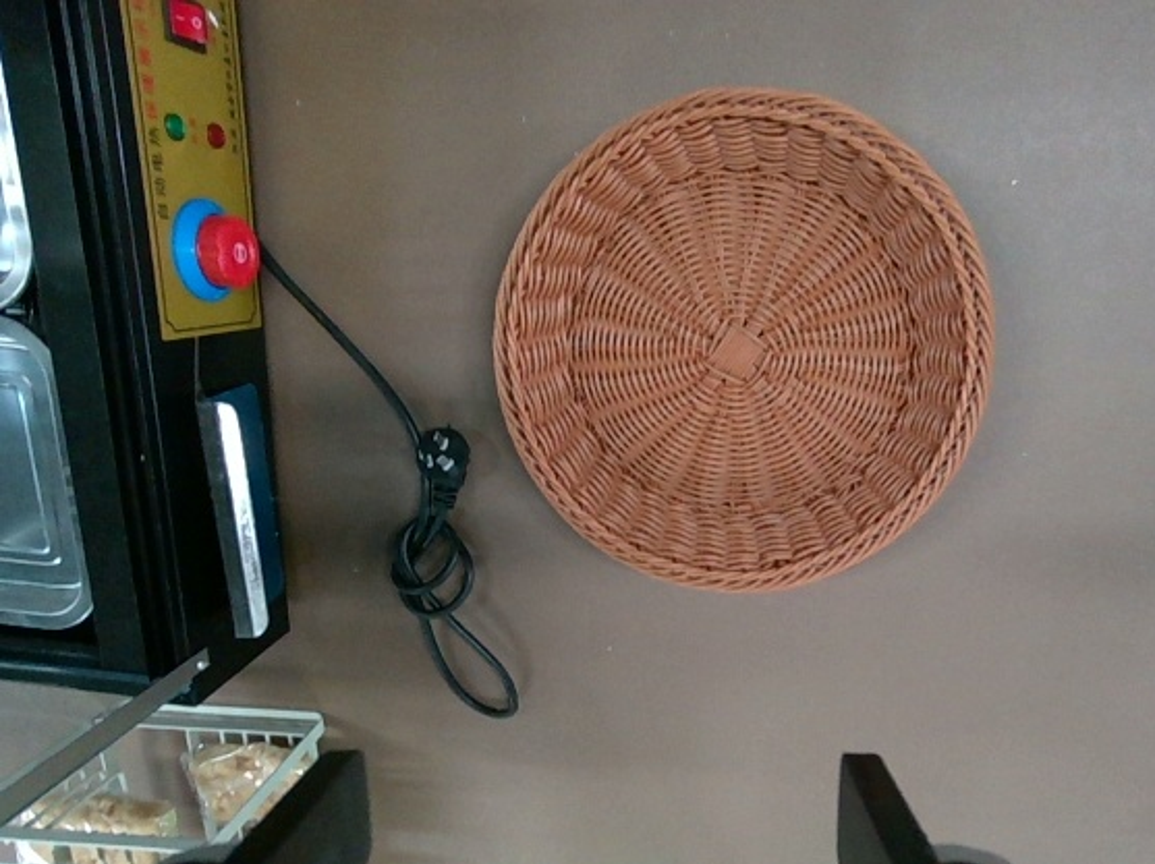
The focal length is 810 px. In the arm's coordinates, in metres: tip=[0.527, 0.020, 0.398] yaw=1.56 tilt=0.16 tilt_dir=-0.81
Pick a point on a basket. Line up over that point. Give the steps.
Basket: pixel (743, 332)
Spot straight below the gripper: (712, 430)
Error right in the picture: about 0.020 m
Error up in the picture: about 0.063 m
Picture right, in the arm's axes = (cos(yaw), sin(yaw)) = (cos(1.56), sin(1.56)) = (0.011, 1.000)
Picture up, in the arm's axes = (-sin(yaw), cos(yaw)) = (-1.000, 0.011)
Move = error right * picture right + error up * picture up = 0.020 * (0.011, 1.000) + 0.063 * (-1.000, 0.011) = (-0.063, 0.021) m
Target = tip + move = (0.527, 0.020) + (-0.063, 0.021) = (0.464, 0.041) m
Distance to move = sqrt((-0.063)^2 + 0.021^2) = 0.066 m
Already lined up (within 0.02 m)? 0.066 >= 0.02, so no
